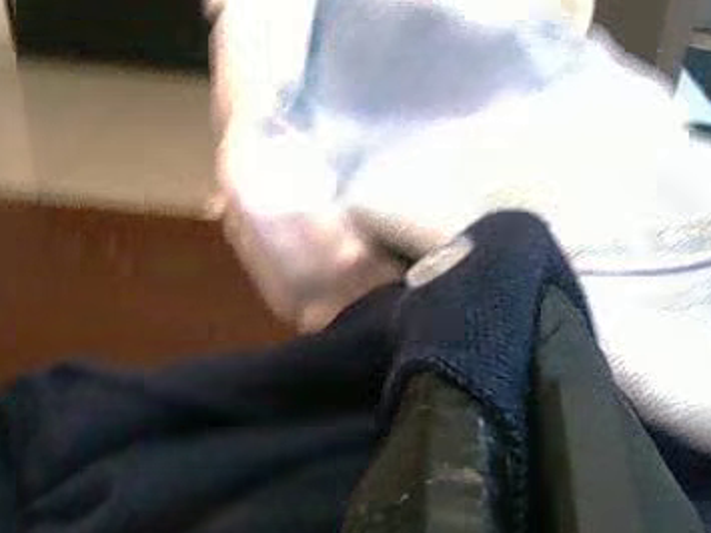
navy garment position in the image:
(481, 297)
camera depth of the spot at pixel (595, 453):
6.6 cm
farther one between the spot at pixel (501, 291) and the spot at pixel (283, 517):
the spot at pixel (283, 517)
